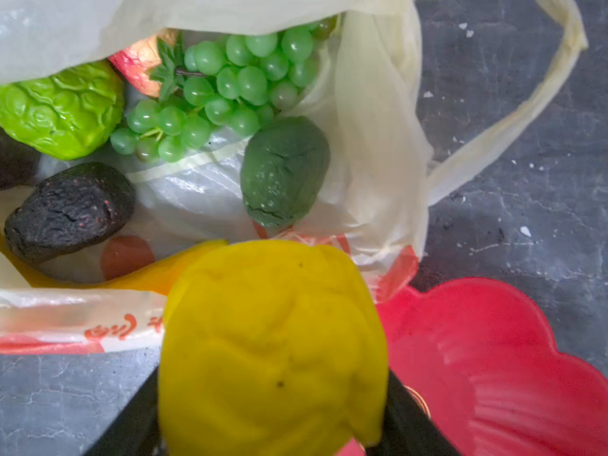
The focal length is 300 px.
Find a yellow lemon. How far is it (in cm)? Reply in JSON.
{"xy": [269, 316], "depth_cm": 6.9}
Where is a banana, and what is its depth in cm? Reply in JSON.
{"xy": [145, 278], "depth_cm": 20.5}
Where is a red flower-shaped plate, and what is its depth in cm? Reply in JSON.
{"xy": [511, 362], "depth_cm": 20.5}
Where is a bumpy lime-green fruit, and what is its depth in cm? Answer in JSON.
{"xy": [54, 108], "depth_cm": 17.4}
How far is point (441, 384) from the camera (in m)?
0.230
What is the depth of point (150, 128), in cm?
21.6
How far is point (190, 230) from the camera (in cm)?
23.3
